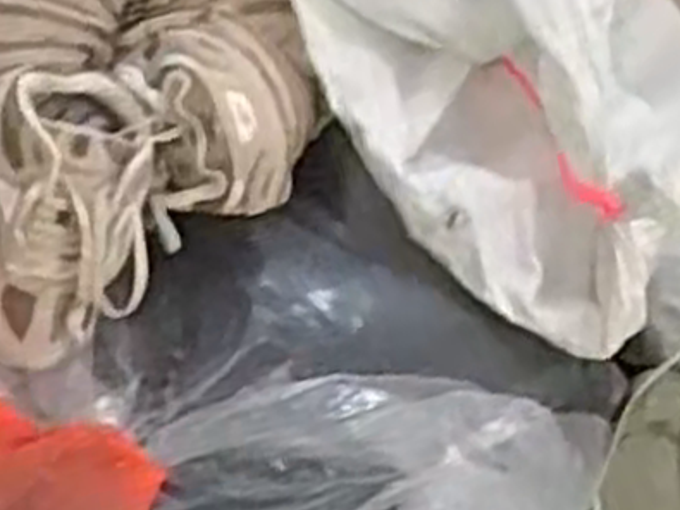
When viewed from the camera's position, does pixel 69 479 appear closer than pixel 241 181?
Yes

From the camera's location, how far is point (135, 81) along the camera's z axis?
1.038 metres

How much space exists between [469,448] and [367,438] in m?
0.087

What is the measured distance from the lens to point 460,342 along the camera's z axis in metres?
1.144

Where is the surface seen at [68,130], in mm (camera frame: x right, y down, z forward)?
(-200, -92, 1004)

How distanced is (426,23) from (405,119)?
0.091 m

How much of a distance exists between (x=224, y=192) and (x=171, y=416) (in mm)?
179

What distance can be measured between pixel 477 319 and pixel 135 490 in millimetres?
343

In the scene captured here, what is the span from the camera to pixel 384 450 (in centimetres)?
105.3

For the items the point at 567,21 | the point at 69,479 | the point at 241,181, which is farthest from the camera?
the point at 567,21

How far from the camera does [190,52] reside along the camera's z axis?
3.525 feet

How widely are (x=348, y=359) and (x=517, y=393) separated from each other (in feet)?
0.496

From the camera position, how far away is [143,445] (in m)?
1.029

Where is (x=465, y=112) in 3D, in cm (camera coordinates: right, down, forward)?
(12.6, -14.2, 137.8)

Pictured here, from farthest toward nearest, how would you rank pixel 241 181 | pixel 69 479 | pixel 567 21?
pixel 567 21
pixel 241 181
pixel 69 479

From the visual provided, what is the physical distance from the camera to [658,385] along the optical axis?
1.192 meters

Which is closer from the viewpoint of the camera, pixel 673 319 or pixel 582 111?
pixel 582 111

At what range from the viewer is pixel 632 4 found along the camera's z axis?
1382 millimetres

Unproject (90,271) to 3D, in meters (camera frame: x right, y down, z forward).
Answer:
(-0.192, 0.013, 1.046)

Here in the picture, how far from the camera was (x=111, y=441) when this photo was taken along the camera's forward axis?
3.352 ft

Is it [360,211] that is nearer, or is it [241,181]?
[241,181]

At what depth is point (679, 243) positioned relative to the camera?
1.309 m

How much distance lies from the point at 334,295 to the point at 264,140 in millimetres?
153
